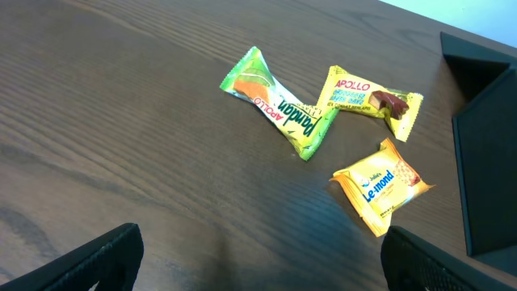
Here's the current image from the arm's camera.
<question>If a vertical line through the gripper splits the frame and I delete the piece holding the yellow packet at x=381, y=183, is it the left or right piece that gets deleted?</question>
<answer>right</answer>
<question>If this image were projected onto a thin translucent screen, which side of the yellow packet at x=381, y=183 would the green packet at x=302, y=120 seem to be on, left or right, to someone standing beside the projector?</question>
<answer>left</answer>
